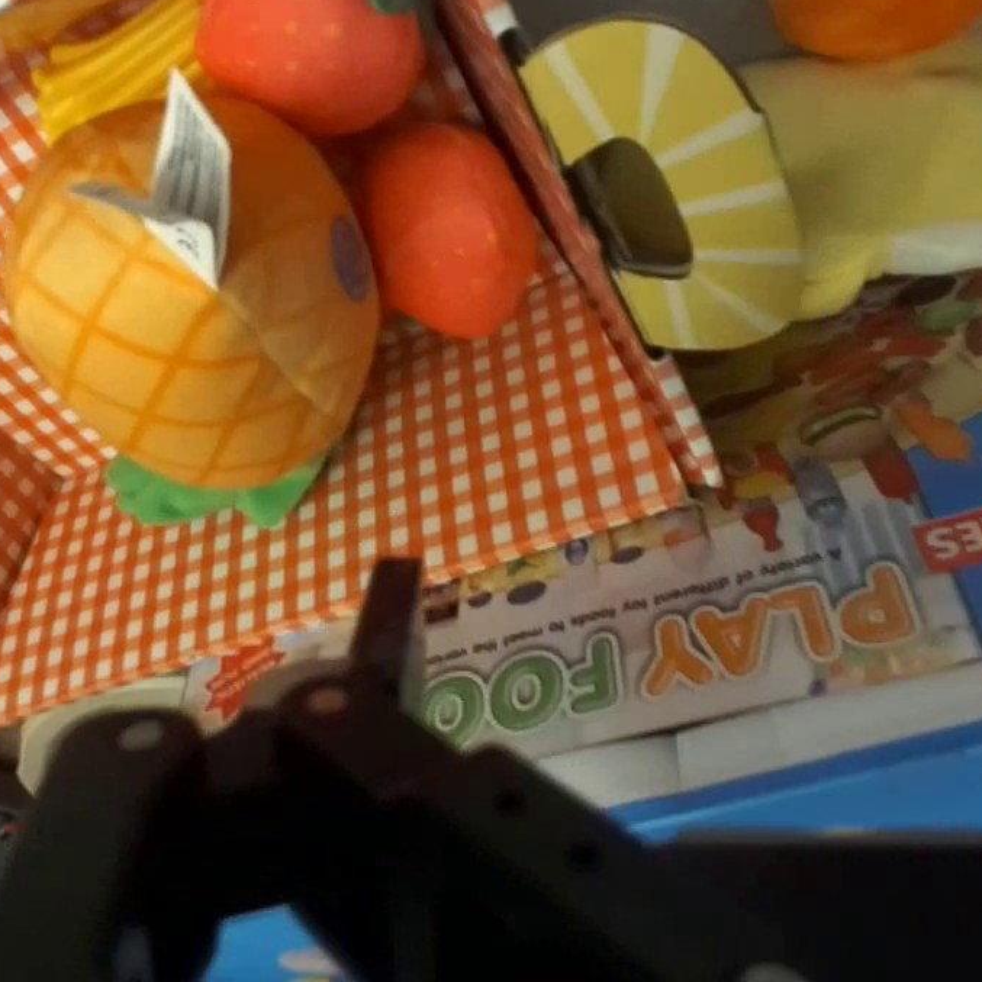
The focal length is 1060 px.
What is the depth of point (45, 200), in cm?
23.2
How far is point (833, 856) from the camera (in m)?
0.09
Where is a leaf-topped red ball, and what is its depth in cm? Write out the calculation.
Pixel: (308, 41)
Opposite edges: (197, 36), (419, 36)
Size in the image = 419 - 197 = 222 px
True size ≈ 5.2 cm
Depth = focal length · true size / size in the image = 1060 · 5.2 / 222 = 24.8 cm
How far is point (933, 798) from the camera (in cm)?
22.4
